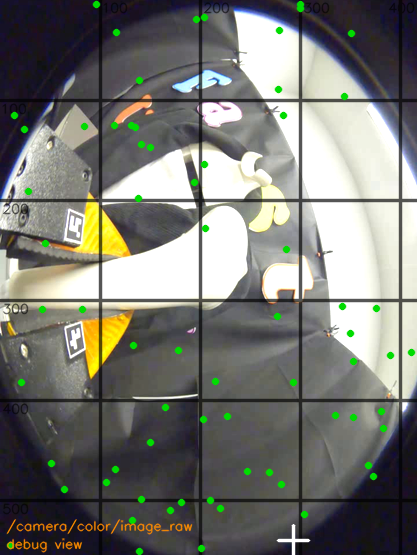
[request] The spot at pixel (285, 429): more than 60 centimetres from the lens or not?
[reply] no
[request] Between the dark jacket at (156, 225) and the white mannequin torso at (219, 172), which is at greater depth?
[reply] the white mannequin torso
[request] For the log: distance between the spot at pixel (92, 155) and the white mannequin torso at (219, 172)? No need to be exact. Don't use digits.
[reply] twenty-five centimetres
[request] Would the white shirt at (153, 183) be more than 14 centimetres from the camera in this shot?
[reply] yes
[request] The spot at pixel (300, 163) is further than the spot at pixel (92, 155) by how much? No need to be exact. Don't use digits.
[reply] forty-seven centimetres
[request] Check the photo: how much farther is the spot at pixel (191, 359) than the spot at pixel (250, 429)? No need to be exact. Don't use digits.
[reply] thirty-five centimetres
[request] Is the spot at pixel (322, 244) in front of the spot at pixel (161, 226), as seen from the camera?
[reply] no
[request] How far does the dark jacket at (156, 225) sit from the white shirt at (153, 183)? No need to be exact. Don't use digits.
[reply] eight centimetres
